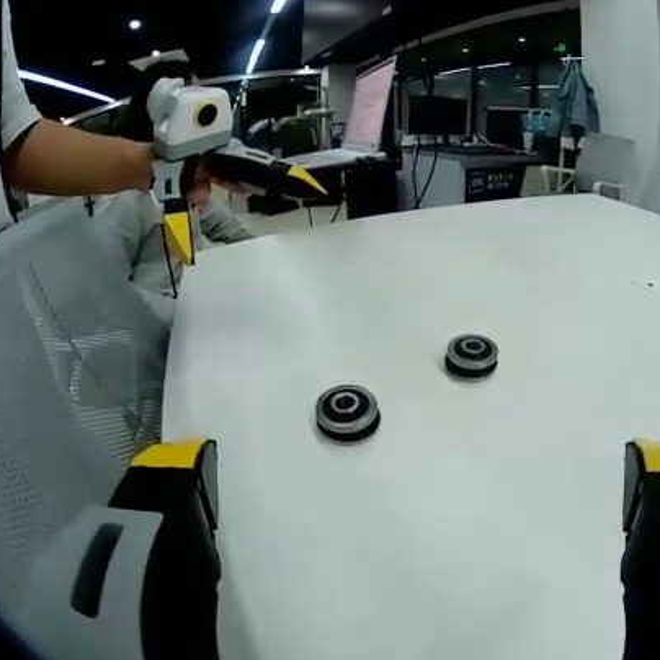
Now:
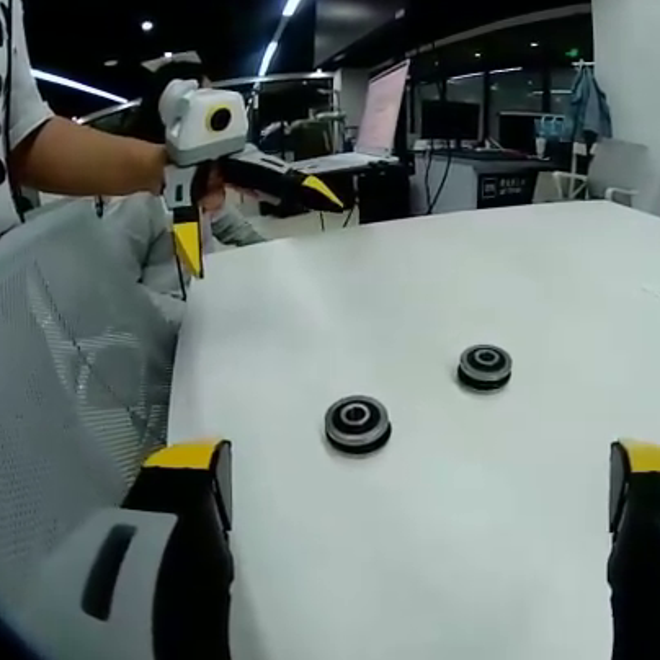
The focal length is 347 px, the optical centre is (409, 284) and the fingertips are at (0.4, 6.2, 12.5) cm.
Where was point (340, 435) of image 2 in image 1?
[330, 423]
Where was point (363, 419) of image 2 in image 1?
[353, 407]
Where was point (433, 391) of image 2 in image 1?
[421, 380]
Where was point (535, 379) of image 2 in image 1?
[522, 369]
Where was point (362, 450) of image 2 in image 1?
[352, 437]
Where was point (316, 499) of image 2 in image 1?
[306, 487]
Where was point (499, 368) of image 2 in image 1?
[485, 356]
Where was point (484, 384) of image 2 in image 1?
[471, 372]
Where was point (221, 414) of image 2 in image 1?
[209, 409]
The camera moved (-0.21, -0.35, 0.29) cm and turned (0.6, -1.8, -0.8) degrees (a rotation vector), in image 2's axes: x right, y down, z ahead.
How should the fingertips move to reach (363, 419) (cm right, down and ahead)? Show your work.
Match in image 1: (353, 407)
Lens distortion: small
Without the rotation = (353, 407) rotated by (-0.6, 1.8, 0.8) degrees = (362, 410)
Shift in y = 410 - 419 = -9 px, too small to triangulate
Depth by eye: about 20.6 cm
Right of the camera: about -2.9 cm
Down from the camera: about 8.5 cm
Offset = (right, down, depth) - fingertips = (-2.9, 8.5, 20.6) - (0.4, 6.2, 12.5) = (-3.3, 2.3, 8.1) cm
Between the fingers? no
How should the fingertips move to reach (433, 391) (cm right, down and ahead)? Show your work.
Match in image 1: (421, 380)
Lens distortion: small
Without the rotation = (421, 380) rotated by (-0.6, 1.8, 0.8) degrees = (431, 384)
Shift in y = 384 - 391 = -7 px, too small to triangulate
Depth by eye: about 25.7 cm
Right of the camera: about 1.9 cm
Down from the camera: about 8.2 cm
Offset = (right, down, depth) - fingertips = (1.9, 8.2, 25.7) - (0.4, 6.2, 12.5) = (1.5, 2.0, 13.2) cm
Between the fingers? no
